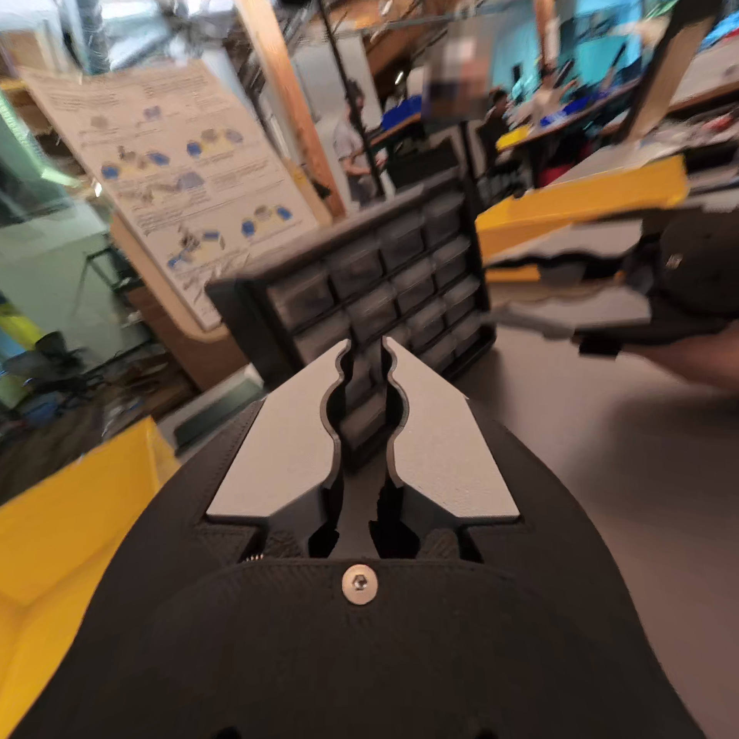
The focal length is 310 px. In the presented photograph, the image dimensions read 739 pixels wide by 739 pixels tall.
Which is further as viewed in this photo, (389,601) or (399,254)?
(399,254)

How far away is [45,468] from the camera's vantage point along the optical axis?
106.50 inches

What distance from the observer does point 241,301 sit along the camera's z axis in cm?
23.5

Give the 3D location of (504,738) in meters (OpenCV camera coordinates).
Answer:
(0.016, 0.044, 0.037)

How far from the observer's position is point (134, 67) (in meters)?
2.64

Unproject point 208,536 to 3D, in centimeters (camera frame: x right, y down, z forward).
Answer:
(-3.2, 3.3, 6.1)

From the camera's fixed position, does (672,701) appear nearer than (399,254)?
Yes

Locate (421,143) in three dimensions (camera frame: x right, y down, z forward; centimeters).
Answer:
(58.2, -252.3, 345.9)

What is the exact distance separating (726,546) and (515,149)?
517.6 cm

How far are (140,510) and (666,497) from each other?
0.51 metres

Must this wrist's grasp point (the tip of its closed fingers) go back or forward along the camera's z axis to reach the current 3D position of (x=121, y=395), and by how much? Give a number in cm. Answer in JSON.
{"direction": "forward", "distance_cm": 301.8}

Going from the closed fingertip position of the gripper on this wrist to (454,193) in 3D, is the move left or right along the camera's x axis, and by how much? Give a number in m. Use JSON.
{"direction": "right", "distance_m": 0.088}

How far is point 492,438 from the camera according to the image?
0.08 meters

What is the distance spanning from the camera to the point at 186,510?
2.59 inches

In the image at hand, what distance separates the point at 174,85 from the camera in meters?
0.54

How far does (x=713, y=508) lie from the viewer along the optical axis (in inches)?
7.48

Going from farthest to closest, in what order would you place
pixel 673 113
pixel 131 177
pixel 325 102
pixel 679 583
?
pixel 325 102, pixel 673 113, pixel 131 177, pixel 679 583

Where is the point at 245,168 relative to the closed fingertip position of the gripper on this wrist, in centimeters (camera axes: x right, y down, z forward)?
(-21.8, -34.2, 39.6)

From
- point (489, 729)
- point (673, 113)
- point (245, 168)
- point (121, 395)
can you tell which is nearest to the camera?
point (489, 729)

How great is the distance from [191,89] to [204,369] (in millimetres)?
2459

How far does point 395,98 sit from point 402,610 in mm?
2893

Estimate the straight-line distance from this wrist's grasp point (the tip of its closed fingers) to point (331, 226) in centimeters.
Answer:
18.9

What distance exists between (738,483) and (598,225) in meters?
0.19

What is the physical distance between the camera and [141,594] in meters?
0.05

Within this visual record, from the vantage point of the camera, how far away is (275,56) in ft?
8.27

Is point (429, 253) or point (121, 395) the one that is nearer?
point (429, 253)
